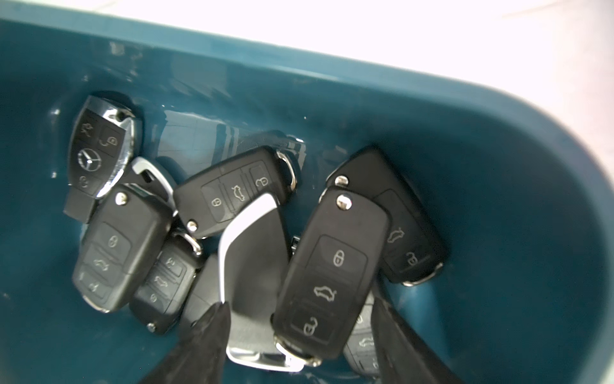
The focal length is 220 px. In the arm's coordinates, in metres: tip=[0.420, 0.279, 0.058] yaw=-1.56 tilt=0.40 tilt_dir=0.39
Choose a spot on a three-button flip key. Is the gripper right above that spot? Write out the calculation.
Three-button flip key: at (335, 259)
Going straight down, the gripper lands at: (302, 314)
Offset right in the image ≈ 0.014 m
Offset up in the image ≈ 0.025 m
Image right, in the arm's axes = (cos(yaw), sin(yaw)) = (cos(-1.56), sin(-1.56)) = (0.011, -1.000)
Image up, in the arm's axes = (-sin(yaw), cos(yaw)) = (1.000, 0.011)
Move = offset right × image right + offset up × image up = 0.014 × (0.011, -1.000) + 0.025 × (1.000, 0.011) = (0.025, -0.014) m
Goal = tip + move = (0.420, 0.279) + (0.025, -0.014) = (0.445, 0.265) m
Distance to move = √(0.025² + (-0.014)²) = 0.029 m
Lined up (within 0.02 m)? 0.029 ≥ 0.02, so no
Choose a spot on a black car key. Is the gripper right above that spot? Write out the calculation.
Black car key: at (414, 250)
Going straight down, the gripper lands at: (302, 314)
Offset right in the image ≈ 0.051 m
Offset up in the image ≈ 0.023 m
Image right, in the arm's axes = (cos(yaw), sin(yaw)) = (cos(-1.56), sin(-1.56)) = (0.011, -1.000)
Image up, in the arm's axes = (-sin(yaw), cos(yaw)) = (1.000, 0.011)
Move = offset right × image right + offset up × image up = 0.051 × (0.011, -1.000) + 0.023 × (1.000, 0.011) = (0.024, -0.051) m
Goal = tip + move = (0.420, 0.279) + (0.024, -0.051) = (0.444, 0.228) m
Distance to move = √(0.024² + (-0.051)²) = 0.056 m
Lined up (within 0.02 m)? 0.056 ≥ 0.02, so no
